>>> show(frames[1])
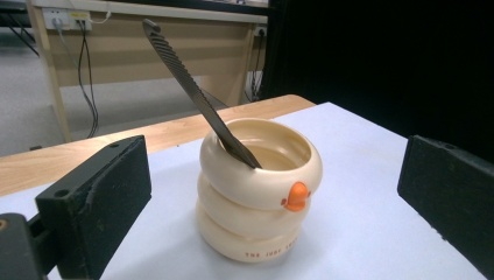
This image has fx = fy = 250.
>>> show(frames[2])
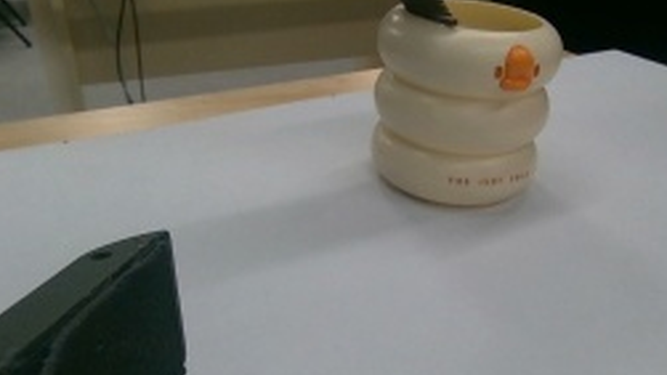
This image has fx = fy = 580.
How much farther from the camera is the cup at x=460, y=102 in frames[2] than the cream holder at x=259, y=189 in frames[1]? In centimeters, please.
13 cm.
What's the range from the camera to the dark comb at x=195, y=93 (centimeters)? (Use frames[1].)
15 cm.
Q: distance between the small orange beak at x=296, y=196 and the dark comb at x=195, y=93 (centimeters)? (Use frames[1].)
10 cm.
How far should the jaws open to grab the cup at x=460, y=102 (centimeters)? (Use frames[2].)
10 cm.
